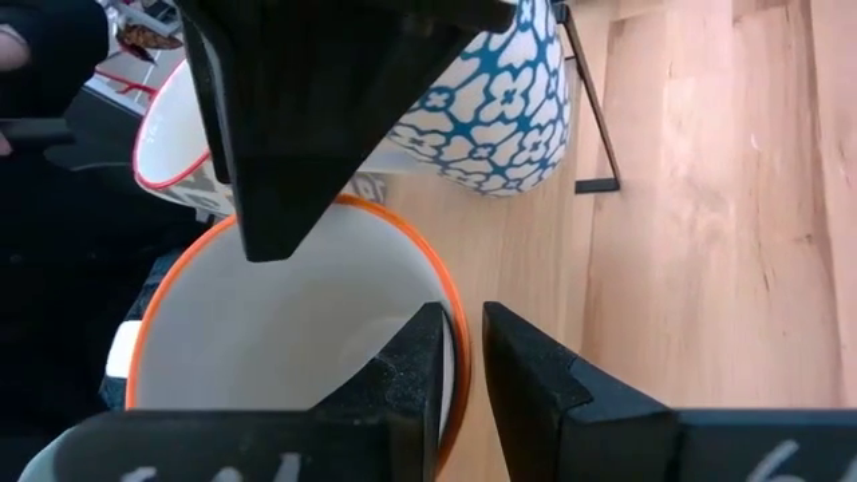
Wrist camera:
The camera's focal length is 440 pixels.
Camera-to-mug at (x=248, y=322) range (mm)? 137 mm.
gripper has to go left to reach the mug at (x=248, y=322)? Reply YES or NO. YES.
on the wrist cam picture how far up or down is the mug at (x=248, y=322) from where the fingers aim
[mm] 16 mm down.
